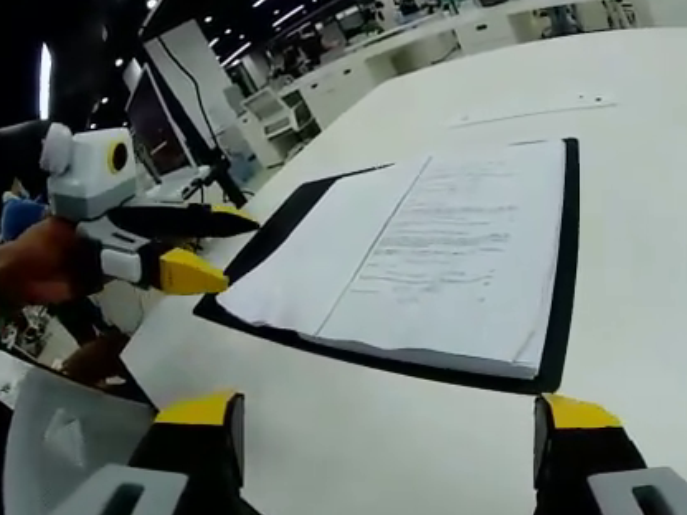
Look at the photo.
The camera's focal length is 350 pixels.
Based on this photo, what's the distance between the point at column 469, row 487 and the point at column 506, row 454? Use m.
Approx. 0.028 m.
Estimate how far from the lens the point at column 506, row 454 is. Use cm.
Approx. 15.8 cm.
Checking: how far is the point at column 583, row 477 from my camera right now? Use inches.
Approx. 2.7 in.
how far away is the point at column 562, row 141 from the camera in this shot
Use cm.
Approx. 34.5 cm.
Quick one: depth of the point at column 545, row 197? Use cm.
Approx. 28.0 cm.
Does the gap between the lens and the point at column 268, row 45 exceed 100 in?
Yes.
